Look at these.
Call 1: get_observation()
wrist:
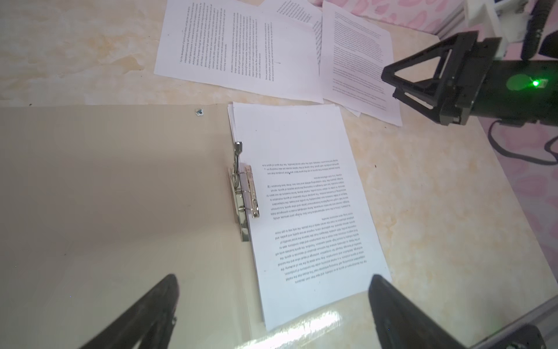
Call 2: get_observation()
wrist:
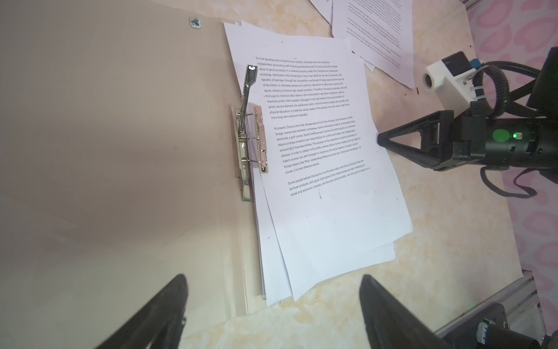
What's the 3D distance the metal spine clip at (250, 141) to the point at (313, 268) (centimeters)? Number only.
15.9

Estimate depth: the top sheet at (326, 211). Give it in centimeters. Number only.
25.7

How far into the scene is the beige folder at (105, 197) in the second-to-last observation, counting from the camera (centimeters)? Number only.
23.6

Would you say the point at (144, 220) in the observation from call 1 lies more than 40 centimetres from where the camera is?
No

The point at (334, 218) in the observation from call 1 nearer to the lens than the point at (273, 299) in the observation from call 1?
No

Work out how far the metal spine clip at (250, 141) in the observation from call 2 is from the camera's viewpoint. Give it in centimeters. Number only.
20.9

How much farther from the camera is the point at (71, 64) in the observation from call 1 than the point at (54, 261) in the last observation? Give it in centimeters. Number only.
12.5

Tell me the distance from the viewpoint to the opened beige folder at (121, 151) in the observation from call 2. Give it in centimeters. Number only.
17.5

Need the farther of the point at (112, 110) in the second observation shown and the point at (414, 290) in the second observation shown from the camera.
point at (414, 290) in the second observation shown

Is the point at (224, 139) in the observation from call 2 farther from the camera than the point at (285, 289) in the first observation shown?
No

